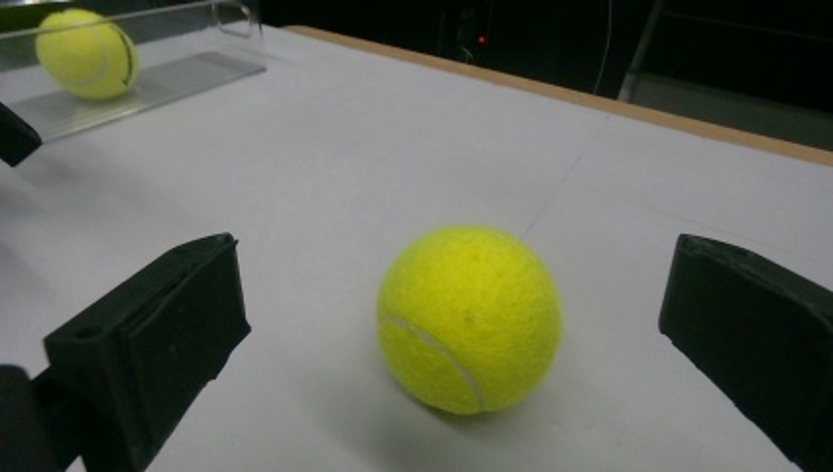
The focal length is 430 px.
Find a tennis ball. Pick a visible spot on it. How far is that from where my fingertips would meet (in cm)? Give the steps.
Where the fingertips would meet: pixel (449, 260), depth ≈ 11.2 cm
Tennis ball: pixel (466, 303), depth ≈ 12.8 cm
Forward = object depth - fingertip depth = 12.8 - 11.2 = 1.6 cm
Right of the fingertips ≈ 0.6 cm
Down from the fingertips ≈ 1.4 cm
Distance = √(forward² + right² + down²) = √(1.6² + 0.6² + 1.4²) = 2.2 cm
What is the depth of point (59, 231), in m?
0.23
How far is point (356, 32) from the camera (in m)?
1.43
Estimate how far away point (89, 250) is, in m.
0.22
